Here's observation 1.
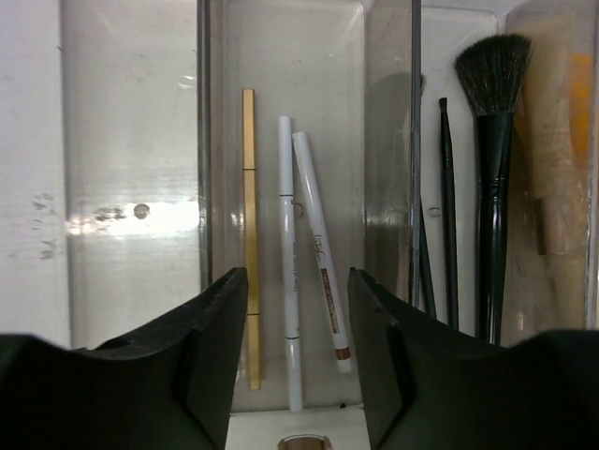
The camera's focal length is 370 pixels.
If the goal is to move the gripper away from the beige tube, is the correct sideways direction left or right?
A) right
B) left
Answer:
B
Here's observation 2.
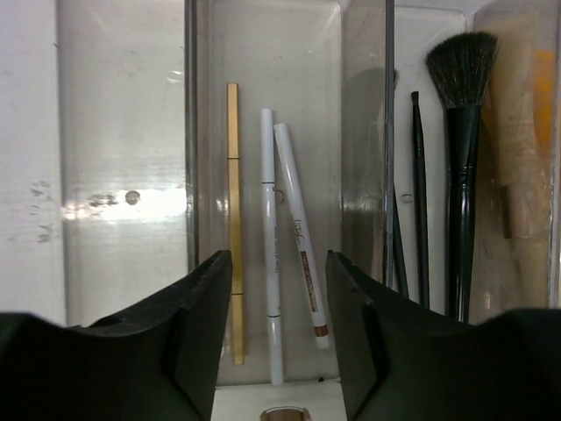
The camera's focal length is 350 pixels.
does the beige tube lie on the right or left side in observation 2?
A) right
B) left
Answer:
A
